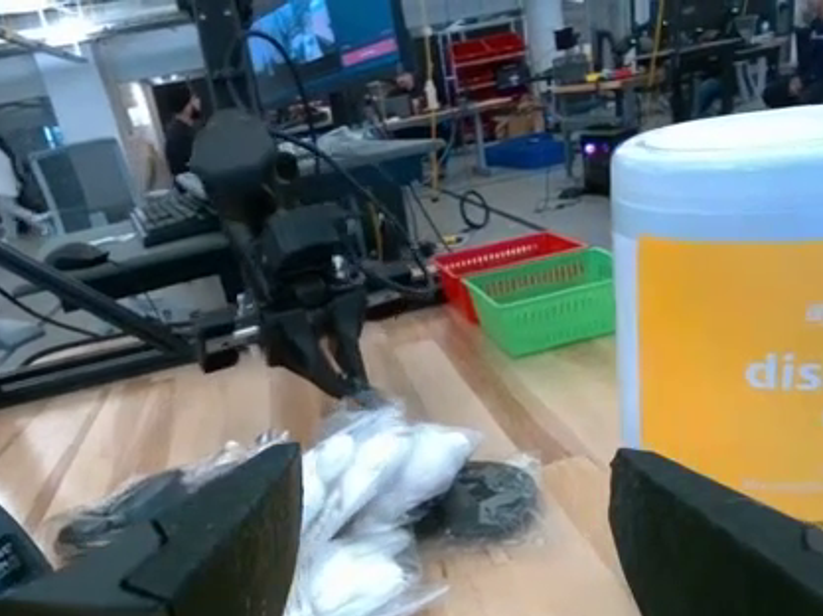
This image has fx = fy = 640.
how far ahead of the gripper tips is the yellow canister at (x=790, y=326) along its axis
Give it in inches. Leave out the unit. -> 3.9
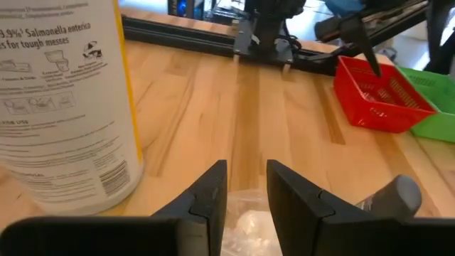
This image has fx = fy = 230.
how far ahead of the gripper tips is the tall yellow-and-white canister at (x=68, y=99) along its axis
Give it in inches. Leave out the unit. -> 1.4
